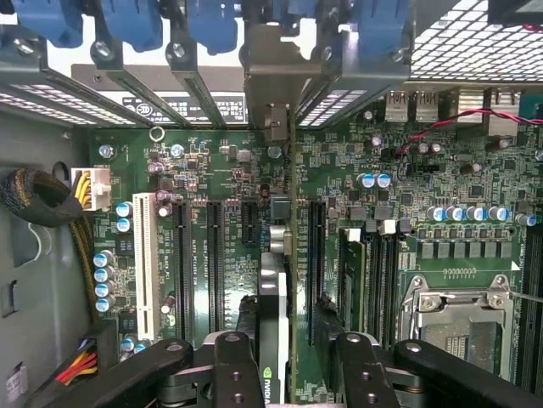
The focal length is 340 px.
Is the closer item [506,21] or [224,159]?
[506,21]

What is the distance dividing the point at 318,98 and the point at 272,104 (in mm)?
20

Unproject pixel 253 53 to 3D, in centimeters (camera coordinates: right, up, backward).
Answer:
(-0.5, 4.3, -9.3)

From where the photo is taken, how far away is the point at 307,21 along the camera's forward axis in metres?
0.09

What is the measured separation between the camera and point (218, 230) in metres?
0.20

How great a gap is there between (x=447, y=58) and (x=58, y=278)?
0.22 metres

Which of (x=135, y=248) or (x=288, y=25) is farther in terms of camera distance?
(x=135, y=248)

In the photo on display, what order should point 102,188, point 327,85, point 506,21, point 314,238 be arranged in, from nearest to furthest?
point 506,21
point 327,85
point 102,188
point 314,238

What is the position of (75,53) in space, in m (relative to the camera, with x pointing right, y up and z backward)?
(-0.054, 0.043, -0.091)

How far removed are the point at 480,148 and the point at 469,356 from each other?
136 mm

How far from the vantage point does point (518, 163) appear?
211 millimetres

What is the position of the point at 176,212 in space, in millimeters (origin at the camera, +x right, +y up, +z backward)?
(-56, -3, -198)

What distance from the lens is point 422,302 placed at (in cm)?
21.2

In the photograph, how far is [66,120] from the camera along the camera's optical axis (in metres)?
0.17

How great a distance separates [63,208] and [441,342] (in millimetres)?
234

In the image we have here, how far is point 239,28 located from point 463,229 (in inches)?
7.51

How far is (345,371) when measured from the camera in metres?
0.09

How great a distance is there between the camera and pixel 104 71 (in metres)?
0.09

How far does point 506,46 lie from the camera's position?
0.12 metres

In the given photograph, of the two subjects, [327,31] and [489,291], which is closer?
[327,31]

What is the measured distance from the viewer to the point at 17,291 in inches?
5.86

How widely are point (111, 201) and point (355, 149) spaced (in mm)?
151

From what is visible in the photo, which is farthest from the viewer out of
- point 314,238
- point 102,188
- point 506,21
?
point 314,238
